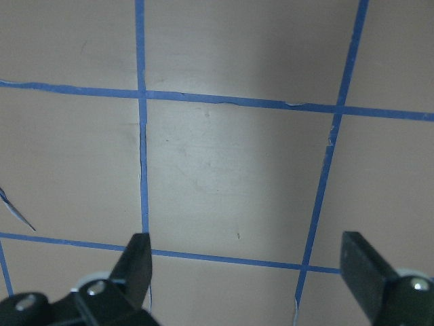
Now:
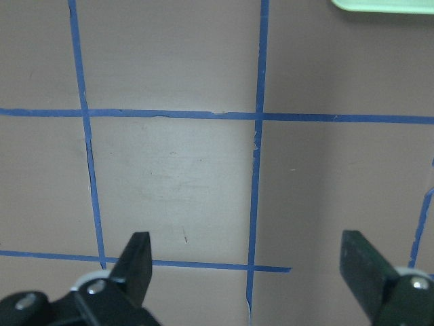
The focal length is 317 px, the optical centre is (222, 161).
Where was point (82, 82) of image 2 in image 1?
[142, 59]
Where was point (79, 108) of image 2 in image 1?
[136, 88]
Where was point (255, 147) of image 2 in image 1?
[330, 143]
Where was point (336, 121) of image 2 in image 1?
[423, 120]
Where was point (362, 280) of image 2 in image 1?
on the gripper
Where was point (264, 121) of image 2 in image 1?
[343, 116]
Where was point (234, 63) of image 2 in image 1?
[319, 48]
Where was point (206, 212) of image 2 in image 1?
[265, 209]
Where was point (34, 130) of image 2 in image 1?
[82, 110]
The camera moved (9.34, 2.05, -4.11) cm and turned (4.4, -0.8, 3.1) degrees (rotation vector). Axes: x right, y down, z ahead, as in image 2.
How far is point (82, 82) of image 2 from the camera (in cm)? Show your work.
Same point in image 1: (142, 59)
Lens distortion: small
Corrected for the turn = (142, 59) rotated by (-4.4, 0.8, -3.1) degrees = (144, 90)
Shift in x = 144 - 82 = 62 px
Pixels from centre = 144 - 222 = -78 px
Depth = (focal length × move right - pixels from centre × move ahead) / shift = (317 × 9.34 - (-78) × (-4.11)) / 62 = (2960.78 - 320.58) / 62 = 2640.2 / 62 = 42.6 cm
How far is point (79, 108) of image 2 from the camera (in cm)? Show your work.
Same point in image 1: (136, 88)
Lens distortion: small
Corrected for the turn = (136, 88) rotated by (-4.4, 0.8, -3.1) degrees = (139, 118)
Shift in x = 139 - 79 = 60 px
Pixels from centre = 139 - 222 = -83 px
Depth = (focal length × move right - pixels from centre × move ahead) / shift = (317 × 9.34 - (-83) × (-4.11)) / 60 = (2960.78 - 341.13) / 60 = 2619.65 / 60 = 43.7 cm
